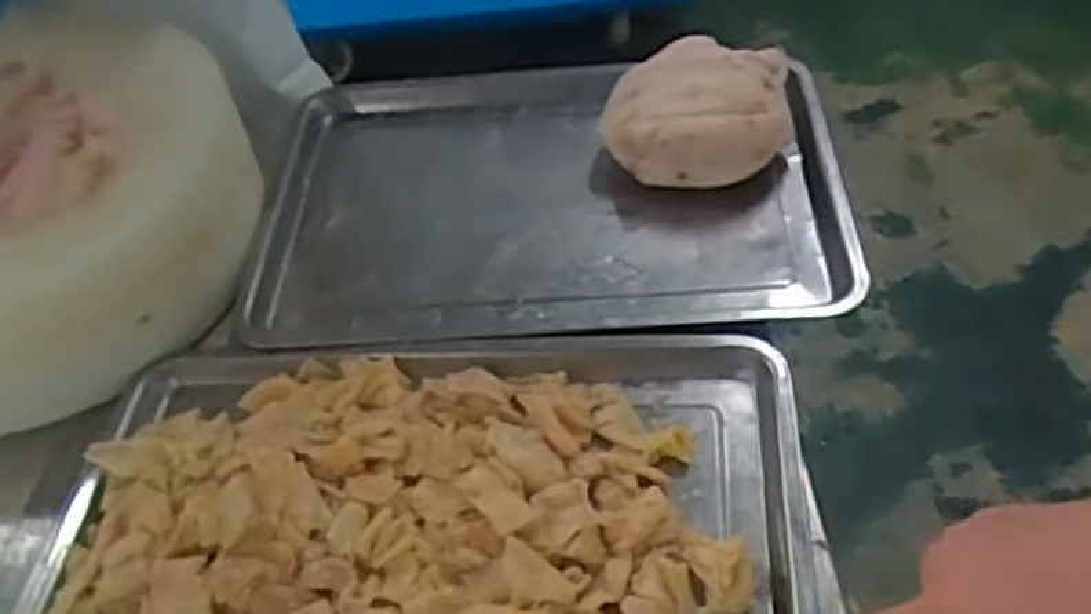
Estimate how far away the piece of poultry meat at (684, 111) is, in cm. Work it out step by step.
Edge pixels: (598, 121), (793, 121)
Physical span ≈ 17.8 cm
Apparent span = 793 - 598 = 195 px
Focal length ≈ 1000 px
Distance = focal length × physical span / apparent span = 1000 × 17.8 / 195 = 91.3 cm
